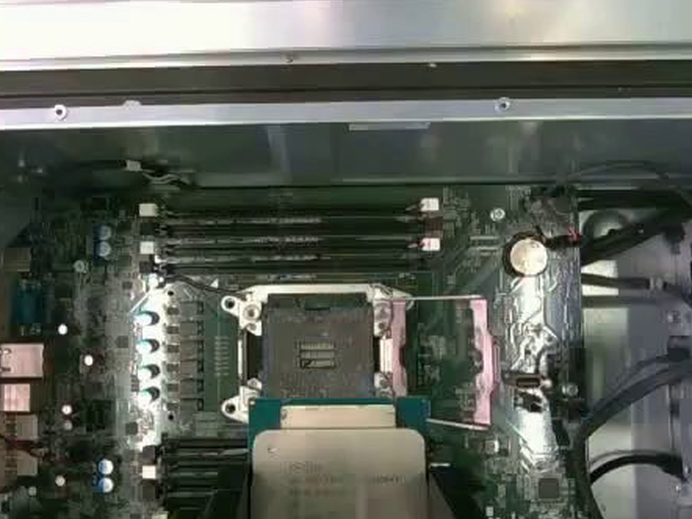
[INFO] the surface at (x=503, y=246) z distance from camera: 34.4 cm
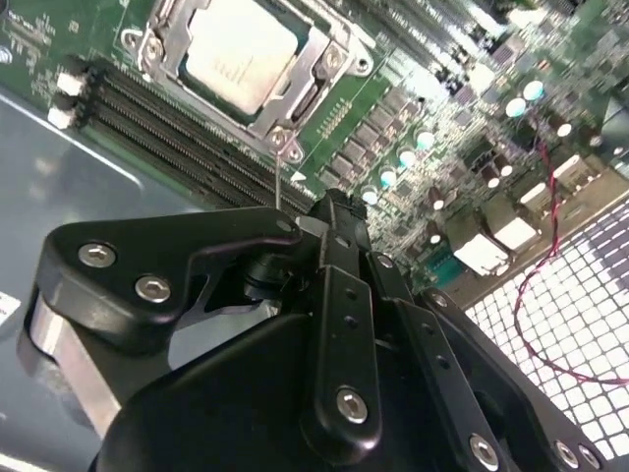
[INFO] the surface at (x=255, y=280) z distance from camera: 10.7 cm
